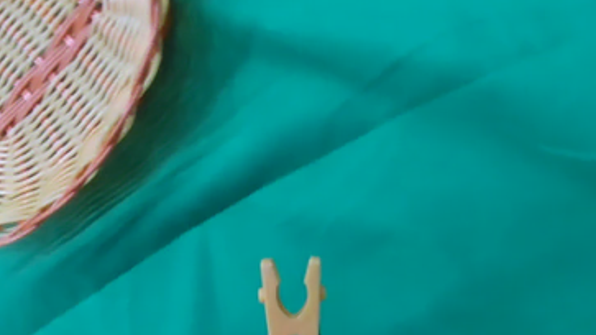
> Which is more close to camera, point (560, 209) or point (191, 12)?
Point (560, 209)
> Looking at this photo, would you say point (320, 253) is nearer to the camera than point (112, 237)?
Yes
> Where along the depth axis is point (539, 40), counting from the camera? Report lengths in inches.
Approx. 10.4 inches
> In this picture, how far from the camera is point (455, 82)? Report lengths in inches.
Approx. 11.0 inches
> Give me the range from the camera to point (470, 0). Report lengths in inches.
Approx. 10.8 inches
